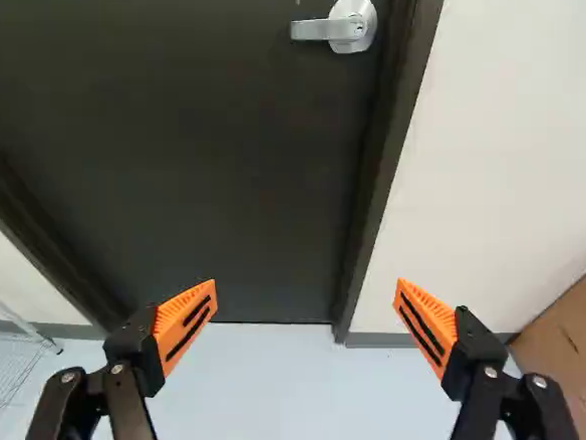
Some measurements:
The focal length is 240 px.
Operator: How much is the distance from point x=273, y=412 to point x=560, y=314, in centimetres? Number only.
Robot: 100
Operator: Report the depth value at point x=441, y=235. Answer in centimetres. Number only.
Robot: 59
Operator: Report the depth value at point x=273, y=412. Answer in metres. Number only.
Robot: 0.77
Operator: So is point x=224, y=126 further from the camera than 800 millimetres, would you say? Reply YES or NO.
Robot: NO
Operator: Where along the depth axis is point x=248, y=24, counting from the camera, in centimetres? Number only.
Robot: 43
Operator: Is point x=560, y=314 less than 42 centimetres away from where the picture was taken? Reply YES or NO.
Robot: NO
